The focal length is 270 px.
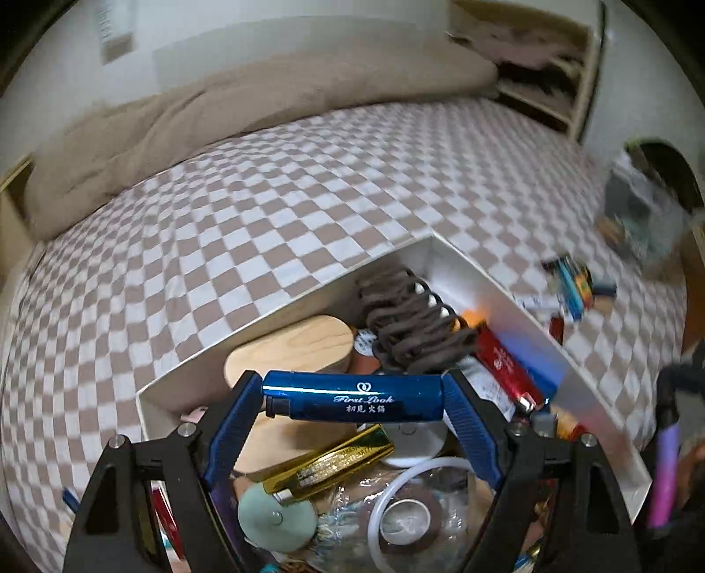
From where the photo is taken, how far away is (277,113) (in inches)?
24.97

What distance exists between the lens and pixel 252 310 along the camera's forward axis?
0.31m

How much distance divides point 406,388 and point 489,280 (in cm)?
12.1

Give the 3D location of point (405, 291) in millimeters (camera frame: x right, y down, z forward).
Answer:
(40, -8, 193)

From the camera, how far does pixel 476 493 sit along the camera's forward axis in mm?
117

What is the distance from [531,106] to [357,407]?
1.47 meters

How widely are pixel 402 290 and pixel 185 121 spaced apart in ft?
2.64

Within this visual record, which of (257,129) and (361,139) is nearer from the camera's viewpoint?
(361,139)

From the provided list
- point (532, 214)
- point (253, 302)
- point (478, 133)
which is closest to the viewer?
point (253, 302)

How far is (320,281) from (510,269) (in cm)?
26.4

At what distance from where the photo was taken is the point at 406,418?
4.19 inches

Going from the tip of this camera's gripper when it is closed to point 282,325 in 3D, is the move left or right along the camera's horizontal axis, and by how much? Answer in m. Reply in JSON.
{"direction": "left", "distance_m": 0.047}

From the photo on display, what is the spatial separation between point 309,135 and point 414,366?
2.212ft

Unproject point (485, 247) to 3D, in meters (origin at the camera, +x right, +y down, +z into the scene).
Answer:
(0.202, -0.082, 0.362)

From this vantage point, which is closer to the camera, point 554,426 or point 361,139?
point 554,426

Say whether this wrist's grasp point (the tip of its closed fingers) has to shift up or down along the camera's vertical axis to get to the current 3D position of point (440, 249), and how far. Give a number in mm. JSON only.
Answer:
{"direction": "up", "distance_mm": 79}

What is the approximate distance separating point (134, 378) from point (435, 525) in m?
0.35

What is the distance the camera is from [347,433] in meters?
0.14

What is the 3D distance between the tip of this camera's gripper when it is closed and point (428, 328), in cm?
6.4

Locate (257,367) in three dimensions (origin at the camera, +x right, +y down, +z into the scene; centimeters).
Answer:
(-5.9, 4.1, 16.1)

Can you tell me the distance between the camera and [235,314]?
30.5 cm

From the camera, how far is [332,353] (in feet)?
0.58

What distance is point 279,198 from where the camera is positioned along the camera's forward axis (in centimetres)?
43.4

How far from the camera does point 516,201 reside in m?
0.44

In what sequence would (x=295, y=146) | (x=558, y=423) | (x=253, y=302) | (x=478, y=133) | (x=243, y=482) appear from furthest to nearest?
(x=478, y=133), (x=295, y=146), (x=253, y=302), (x=558, y=423), (x=243, y=482)

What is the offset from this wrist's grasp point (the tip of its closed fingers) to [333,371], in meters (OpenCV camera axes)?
(-0.010, 0.010, 0.044)
